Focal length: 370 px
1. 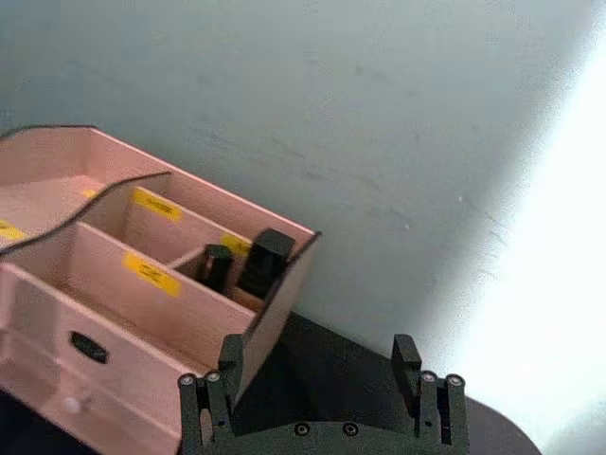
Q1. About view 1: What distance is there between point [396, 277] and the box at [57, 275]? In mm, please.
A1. 337 mm

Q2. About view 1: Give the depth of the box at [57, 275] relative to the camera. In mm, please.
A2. 289 mm

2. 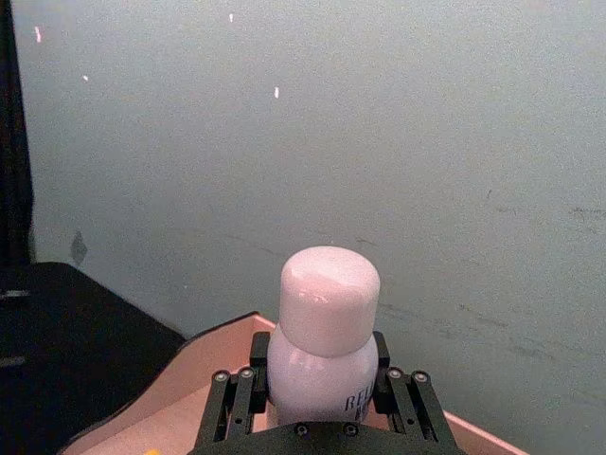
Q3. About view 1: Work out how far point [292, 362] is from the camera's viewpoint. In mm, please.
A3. 380 mm

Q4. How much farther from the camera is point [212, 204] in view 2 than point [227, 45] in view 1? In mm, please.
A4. 96 mm

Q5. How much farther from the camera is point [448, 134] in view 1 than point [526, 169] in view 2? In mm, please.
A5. 87 mm

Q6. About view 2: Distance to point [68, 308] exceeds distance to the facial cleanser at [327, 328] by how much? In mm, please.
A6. 495 mm

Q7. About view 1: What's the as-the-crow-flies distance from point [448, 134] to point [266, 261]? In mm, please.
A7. 238 mm

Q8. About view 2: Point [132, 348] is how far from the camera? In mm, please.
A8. 529 mm

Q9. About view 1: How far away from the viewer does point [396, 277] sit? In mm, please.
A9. 437 mm

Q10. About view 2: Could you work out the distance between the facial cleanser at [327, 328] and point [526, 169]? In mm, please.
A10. 253 mm

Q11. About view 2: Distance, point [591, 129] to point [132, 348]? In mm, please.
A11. 573 mm

